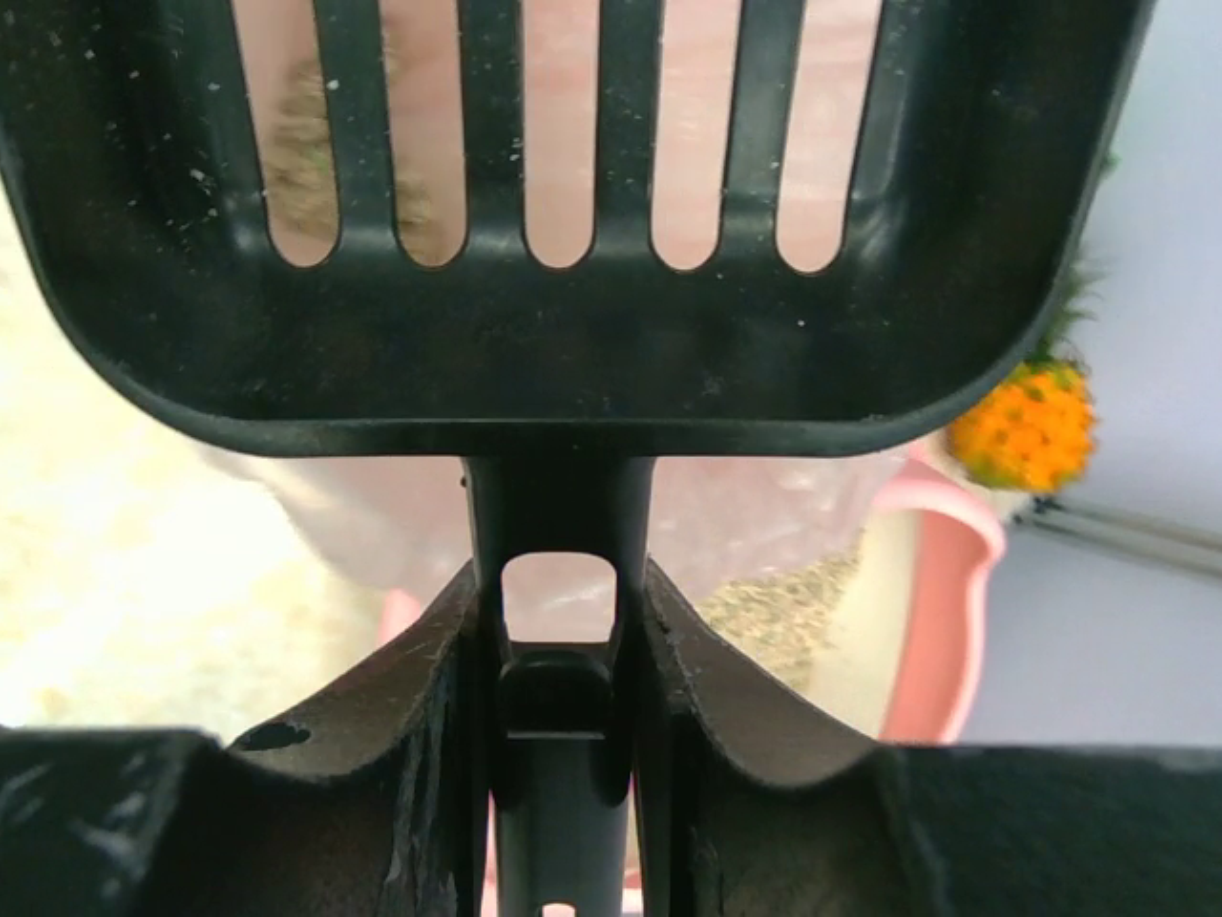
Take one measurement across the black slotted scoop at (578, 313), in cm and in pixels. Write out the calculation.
Real size ≈ 9.8 cm
Edge pixels: (56, 313), (1047, 313)
Size in pixels = 1047 − 56 = 991 px
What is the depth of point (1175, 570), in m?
0.682
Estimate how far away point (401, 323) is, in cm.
9.9
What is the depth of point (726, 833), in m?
0.060
